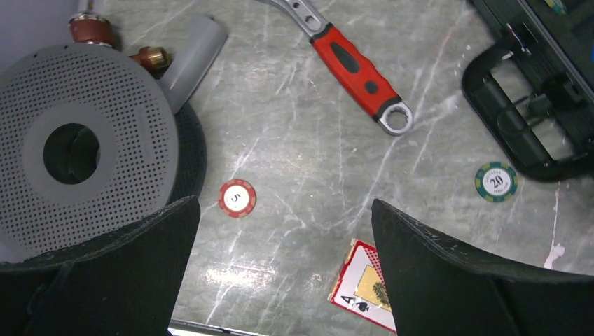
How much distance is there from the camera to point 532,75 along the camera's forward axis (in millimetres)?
281

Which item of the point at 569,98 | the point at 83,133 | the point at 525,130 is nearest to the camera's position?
the point at 569,98

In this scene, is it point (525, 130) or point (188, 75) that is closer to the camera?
point (525, 130)

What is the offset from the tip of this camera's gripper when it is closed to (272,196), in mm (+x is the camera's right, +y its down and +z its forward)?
(-19, 10, 166)

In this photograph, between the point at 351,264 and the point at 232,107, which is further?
the point at 232,107

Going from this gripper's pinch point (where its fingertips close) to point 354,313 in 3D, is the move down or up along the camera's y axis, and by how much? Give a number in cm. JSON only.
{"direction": "down", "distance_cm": 11.9}

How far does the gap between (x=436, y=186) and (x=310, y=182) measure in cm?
12.6

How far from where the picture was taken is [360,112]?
1.024ft

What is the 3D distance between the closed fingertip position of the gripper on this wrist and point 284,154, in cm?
17.1

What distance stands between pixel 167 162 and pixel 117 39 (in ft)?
0.611

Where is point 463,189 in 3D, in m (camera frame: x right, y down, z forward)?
(0.167, 0.019, 0.301)

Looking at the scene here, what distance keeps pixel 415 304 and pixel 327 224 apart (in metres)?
0.215

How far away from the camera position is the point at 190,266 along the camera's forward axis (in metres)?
0.319

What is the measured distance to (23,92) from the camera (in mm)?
272

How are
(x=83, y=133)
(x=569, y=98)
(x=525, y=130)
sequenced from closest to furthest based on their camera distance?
1. (x=569, y=98)
2. (x=525, y=130)
3. (x=83, y=133)

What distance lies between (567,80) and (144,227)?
12.90 inches

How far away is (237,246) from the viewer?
0.316m

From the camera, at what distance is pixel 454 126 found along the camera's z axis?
0.998 feet

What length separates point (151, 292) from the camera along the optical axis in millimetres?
102

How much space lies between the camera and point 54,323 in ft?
0.207

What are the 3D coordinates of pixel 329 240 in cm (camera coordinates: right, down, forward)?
(3.4, 7.2, 30.9)

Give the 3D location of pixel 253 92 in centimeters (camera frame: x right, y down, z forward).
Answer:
(-4.6, -8.3, 32.2)

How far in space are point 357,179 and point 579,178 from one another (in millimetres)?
215

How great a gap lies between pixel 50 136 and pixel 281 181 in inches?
8.54

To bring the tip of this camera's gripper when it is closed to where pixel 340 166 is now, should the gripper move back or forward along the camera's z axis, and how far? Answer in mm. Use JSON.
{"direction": "forward", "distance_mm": 162}

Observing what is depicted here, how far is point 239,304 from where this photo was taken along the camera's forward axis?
1.027 ft
